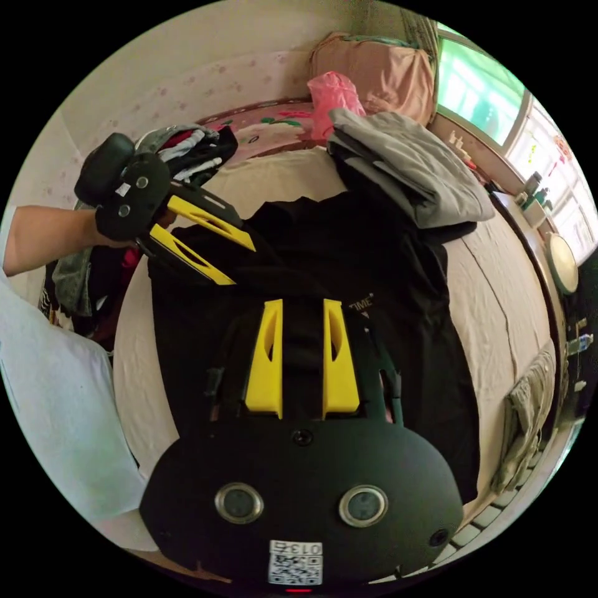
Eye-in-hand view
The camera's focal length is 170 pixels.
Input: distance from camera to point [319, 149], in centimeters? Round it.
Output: 37
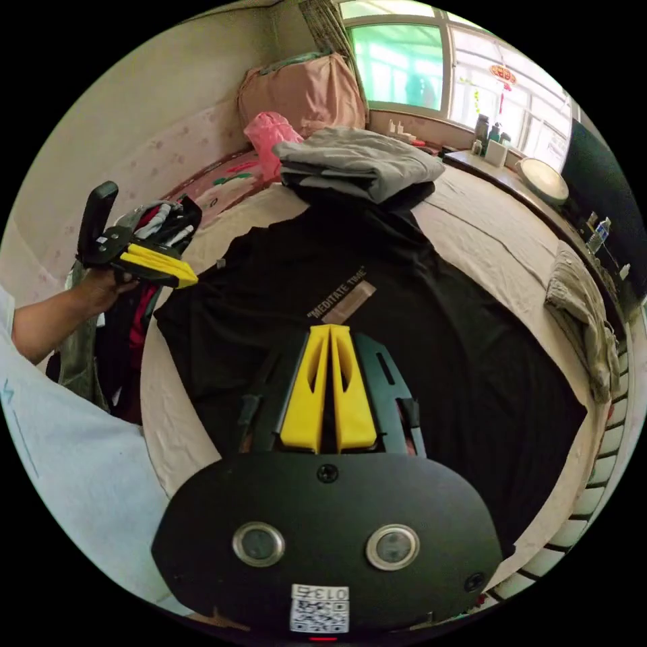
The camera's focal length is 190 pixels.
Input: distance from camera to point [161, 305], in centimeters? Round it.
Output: 33
